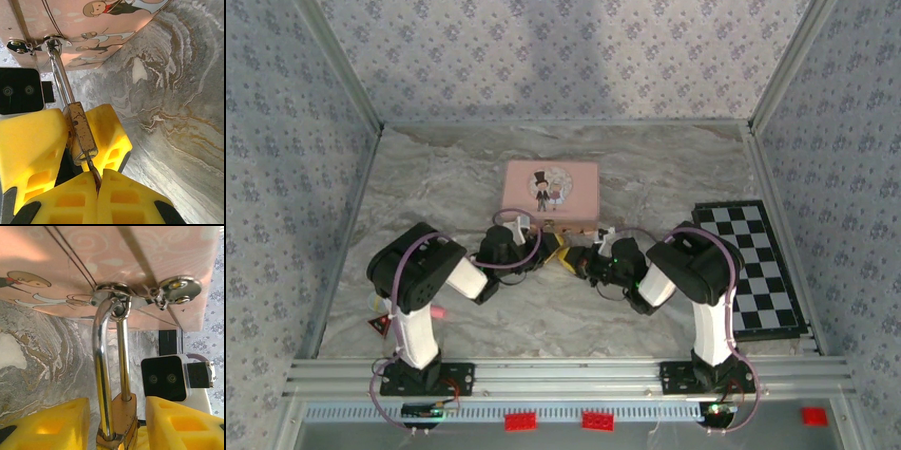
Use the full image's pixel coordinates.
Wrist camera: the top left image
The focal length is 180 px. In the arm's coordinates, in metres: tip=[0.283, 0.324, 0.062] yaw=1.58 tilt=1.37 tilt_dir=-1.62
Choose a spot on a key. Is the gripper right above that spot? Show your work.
Key: at (95, 176)
Where the gripper would land: (97, 181)
Error right in the picture: about 0.006 m
Error up in the picture: about 0.009 m
Picture right, in the arm's axes = (cos(yaw), sin(yaw)) = (cos(1.58), sin(1.58)) = (-0.009, 1.000)
Picture up, in the arm's axes = (-sin(yaw), cos(yaw)) = (-1.000, -0.009)
Move = error right * picture right + error up * picture up = 0.006 * (-0.009, 1.000) + 0.009 * (-1.000, -0.009) = (-0.009, 0.006) m
Target = tip + move = (0.283, 0.324) + (-0.009, 0.006) = (0.274, 0.330) m
Distance to move = sqrt((-0.009)^2 + 0.006^2) = 0.011 m
Lined up (within 0.02 m)? 0.011 < 0.02, so yes
